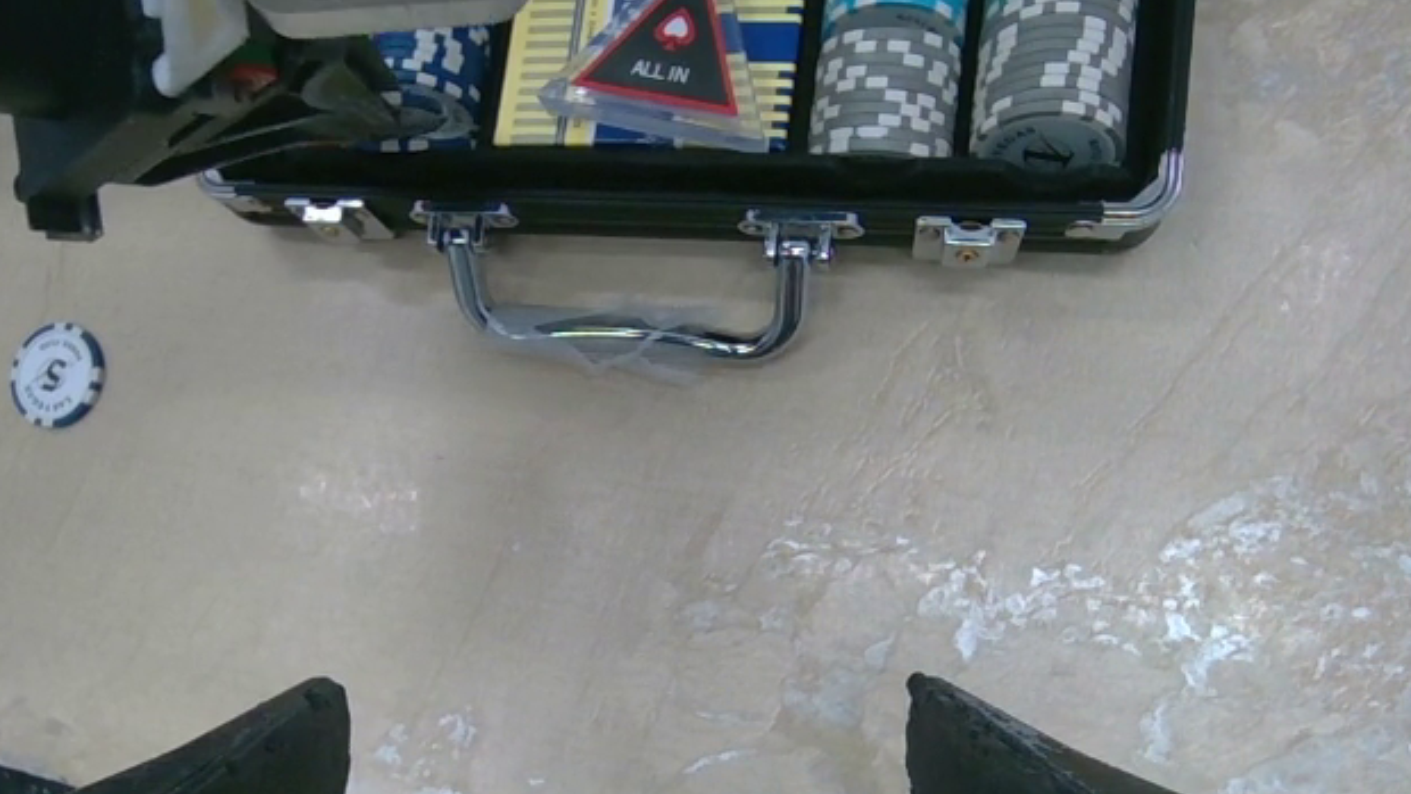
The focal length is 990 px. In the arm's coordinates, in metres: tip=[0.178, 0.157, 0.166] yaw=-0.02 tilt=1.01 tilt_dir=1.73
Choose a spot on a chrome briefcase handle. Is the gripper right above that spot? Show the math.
Chrome briefcase handle: pixel (799, 233)
Going straight down, the gripper lands at: (767, 708)
Error right in the image ≈ 0.017 m
Error up in the image ≈ 0.131 m
Image right, in the arm's axes = (cos(yaw), sin(yaw)) = (cos(-0.02), sin(-0.02)) = (1.000, -0.020)
Image up, in the arm's axes = (-sin(yaw), cos(yaw)) = (0.020, 1.000)
Move = error right × image right + error up × image up = 0.017 × (1.000, -0.020) + 0.131 × (0.020, 1.000) = (0.020, 0.131) m
Target = tip + move = (0.178, 0.157) + (0.020, 0.131) = (0.198, 0.288) m
Distance to move = √(0.020² + 0.131²) = 0.133 m
Lined up (within 0.02 m)? 0.133 ≥ 0.02, so no
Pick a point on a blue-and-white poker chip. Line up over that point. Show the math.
Blue-and-white poker chip: pixel (58, 362)
Going straight down, the gripper lands at: (767, 708)
Error right in the image ≈ -0.261 m
Error up in the image ≈ 0.127 m
Image right, in the arm's axes = (cos(yaw), sin(yaw)) = (cos(-0.02), sin(-0.02)) = (1.000, -0.020)
Image up, in the arm's axes = (-sin(yaw), cos(yaw)) = (0.020, 1.000)
Move = error right × image right + error up × image up = -0.261 × (1.000, -0.020) + 0.127 × (0.020, 1.000) = (-0.258, 0.132) m
Target = tip + move = (0.178, 0.157) + (-0.258, 0.132) = (-0.080, 0.289) m
Distance to move = √((-0.258)² + 0.132²) = 0.290 m
Lined up already (within 0.02 m)? 0.290 ≥ 0.02, so no
